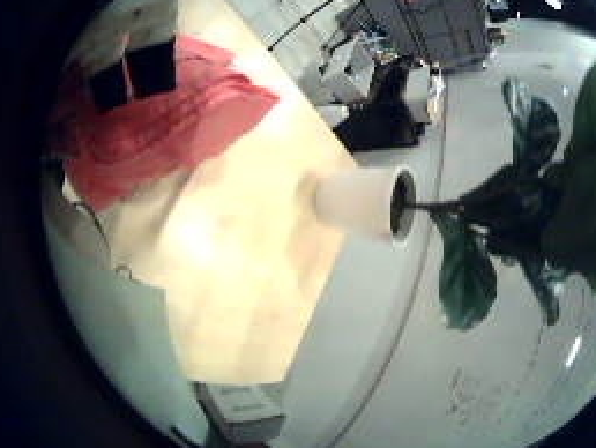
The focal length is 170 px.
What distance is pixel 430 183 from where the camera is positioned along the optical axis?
812 mm

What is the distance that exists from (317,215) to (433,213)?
0.928ft

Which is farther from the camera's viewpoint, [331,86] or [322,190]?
[331,86]

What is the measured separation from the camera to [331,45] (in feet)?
3.65

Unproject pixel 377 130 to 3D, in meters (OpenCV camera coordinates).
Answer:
(0.560, -0.679, 1.043)

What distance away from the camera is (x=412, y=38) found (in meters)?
0.77

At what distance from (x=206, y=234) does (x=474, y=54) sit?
2248mm

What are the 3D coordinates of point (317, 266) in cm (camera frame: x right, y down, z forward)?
(5.2, 12.3, 50.3)

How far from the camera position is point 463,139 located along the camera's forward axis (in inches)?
26.65

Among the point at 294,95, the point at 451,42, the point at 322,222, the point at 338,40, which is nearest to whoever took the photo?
the point at 294,95

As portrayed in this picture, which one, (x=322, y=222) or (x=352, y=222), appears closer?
(x=352, y=222)

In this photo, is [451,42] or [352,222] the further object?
[451,42]

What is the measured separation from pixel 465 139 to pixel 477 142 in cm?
8.3

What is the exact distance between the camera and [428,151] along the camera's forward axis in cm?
87.2

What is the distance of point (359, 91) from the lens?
89.3cm

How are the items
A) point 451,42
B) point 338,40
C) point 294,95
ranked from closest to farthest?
1. point 294,95
2. point 451,42
3. point 338,40

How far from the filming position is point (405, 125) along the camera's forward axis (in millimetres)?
883

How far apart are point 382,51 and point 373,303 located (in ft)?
6.59

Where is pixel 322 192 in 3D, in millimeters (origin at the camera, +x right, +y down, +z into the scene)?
(58, -76, 426)

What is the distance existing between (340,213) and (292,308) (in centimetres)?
29.3

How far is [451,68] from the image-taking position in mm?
765

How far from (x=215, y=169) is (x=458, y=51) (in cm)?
216.9

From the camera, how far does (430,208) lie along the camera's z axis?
268 millimetres
